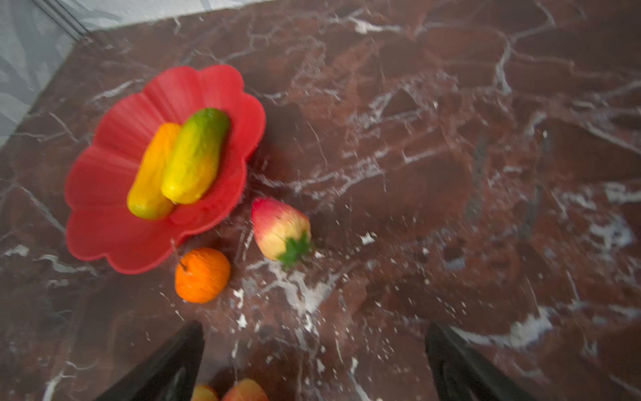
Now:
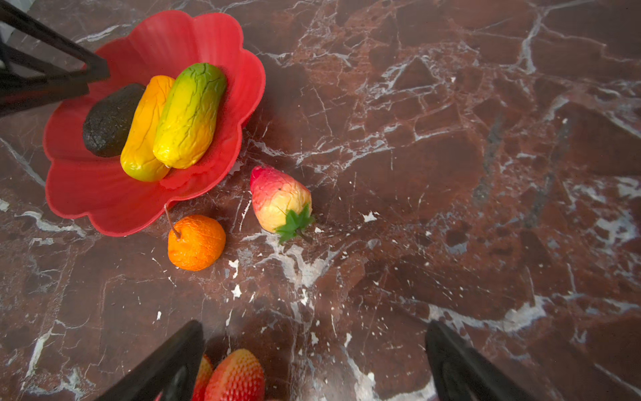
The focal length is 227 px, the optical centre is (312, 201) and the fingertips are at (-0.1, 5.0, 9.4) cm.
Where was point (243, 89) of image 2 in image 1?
[245, 128]
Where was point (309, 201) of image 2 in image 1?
[307, 228]
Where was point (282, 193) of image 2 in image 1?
[281, 221]
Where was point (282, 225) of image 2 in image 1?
[283, 252]
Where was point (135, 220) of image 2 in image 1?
[146, 256]
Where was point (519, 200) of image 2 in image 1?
[511, 212]
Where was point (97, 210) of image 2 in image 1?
[112, 249]
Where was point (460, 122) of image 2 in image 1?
[446, 143]
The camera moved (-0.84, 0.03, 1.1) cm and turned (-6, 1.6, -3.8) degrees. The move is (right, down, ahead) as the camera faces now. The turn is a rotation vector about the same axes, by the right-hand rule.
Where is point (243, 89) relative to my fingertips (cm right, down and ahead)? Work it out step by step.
In image 1: (245, 128)
Lens distortion: small
With the camera's turn undone = (245, 128) rotated by (6, -1.6, 3.8) degrees = (241, 95)
Disparity in y = 95 − 89 = 6 px, too small to triangulate
Estimated depth ≈ 25.0 cm
Right of the camera ≈ -7.5 cm
Down from the camera ≈ -11.6 cm
From the fingertips = (right, down, depth) − fingertips = (-7.5, -11.6, 25.0) − (-0.1, 5.0, 9.4) = (-7.4, -16.6, 15.6) cm
Between the fingers? no
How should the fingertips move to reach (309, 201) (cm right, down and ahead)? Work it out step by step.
In image 1: (307, 228)
Lens distortion: small
With the camera's turn undone = (307, 228) rotated by (6, -1.6, 3.8) degrees = (300, 204)
Disparity in x = 300 − 309 = -9 px, too small to triangulate
Estimated depth ≈ 19.7 cm
Right of the camera = (x − centre x) × depth ÷ focal length = (309 − 312) × 19.7 ÷ 227 = -0.3 cm
Down from the camera = (y − centre y) × depth ÷ focal length = (201 − 201) × 19.7 ÷ 227 = 0.0 cm
From the fingertips = (right, down, depth) − fingertips = (-0.3, 0.0, 19.7) − (-0.1, 5.0, 9.4) = (-0.2, -5.0, 10.3) cm
Between the fingers? no
